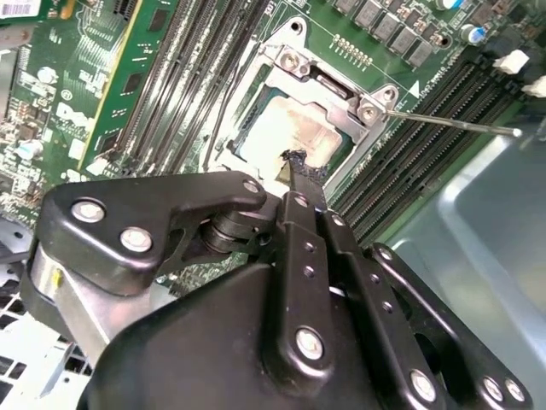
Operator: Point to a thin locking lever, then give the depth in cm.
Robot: (452,123), 12.6 cm
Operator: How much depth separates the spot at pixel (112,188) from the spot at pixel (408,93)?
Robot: 8.8 cm
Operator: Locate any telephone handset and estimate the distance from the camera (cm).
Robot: Not visible
